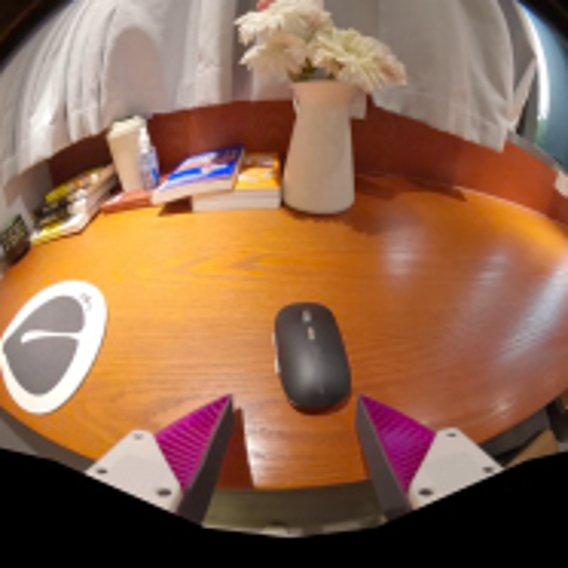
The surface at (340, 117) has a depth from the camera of 34 centimeters.
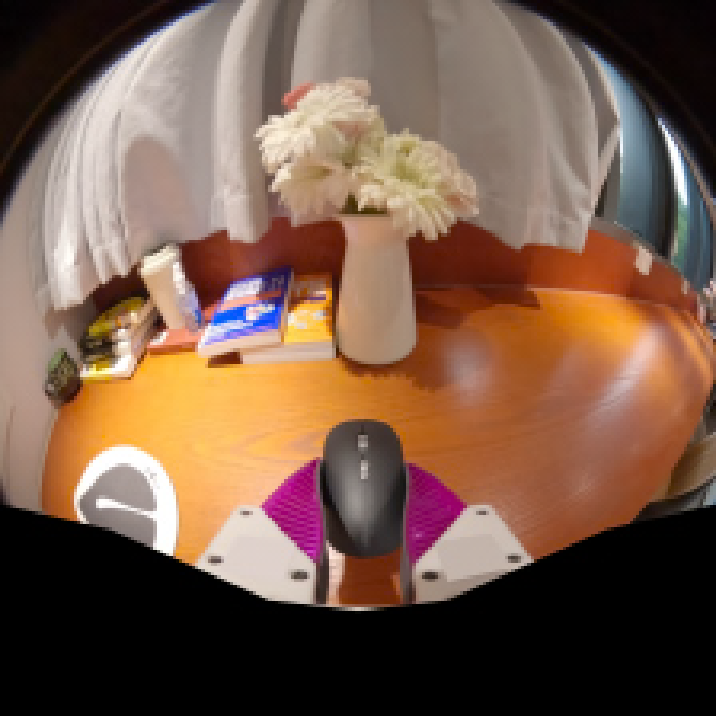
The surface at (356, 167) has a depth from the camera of 21 centimeters.
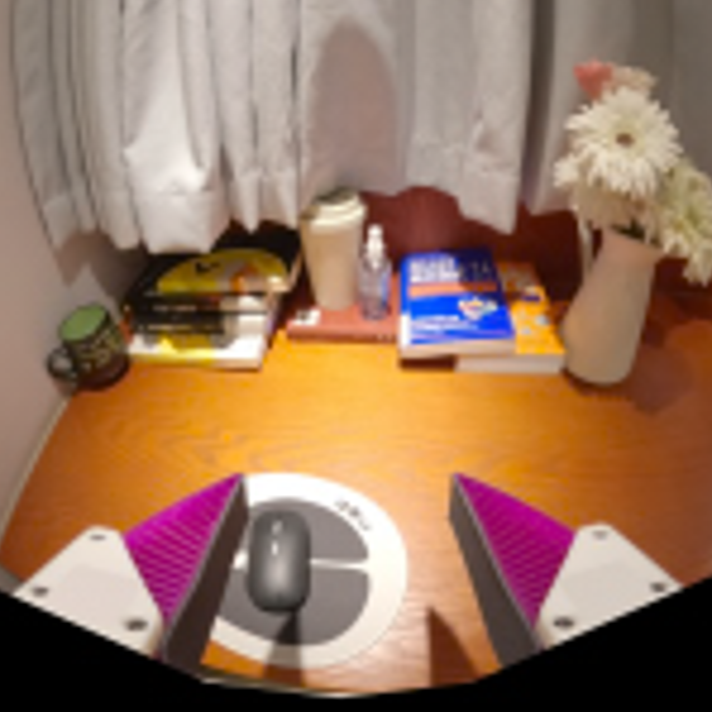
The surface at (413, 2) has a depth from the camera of 38 centimeters.
